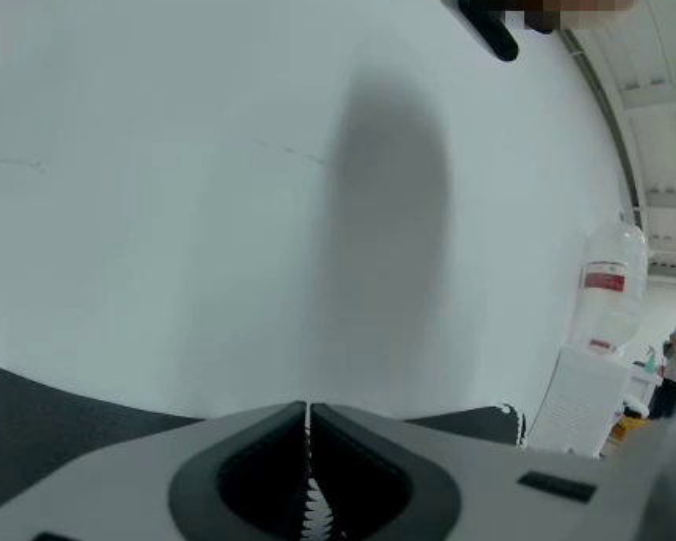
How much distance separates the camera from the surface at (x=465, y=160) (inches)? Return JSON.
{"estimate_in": 16.1}
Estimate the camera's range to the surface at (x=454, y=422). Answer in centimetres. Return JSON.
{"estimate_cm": 42.5}
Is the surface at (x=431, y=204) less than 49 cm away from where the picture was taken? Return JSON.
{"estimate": true}
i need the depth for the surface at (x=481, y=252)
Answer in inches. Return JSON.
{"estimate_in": 17.2}
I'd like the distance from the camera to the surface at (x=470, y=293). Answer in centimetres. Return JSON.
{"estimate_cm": 43.0}
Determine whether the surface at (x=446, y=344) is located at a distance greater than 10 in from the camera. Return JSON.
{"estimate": true}
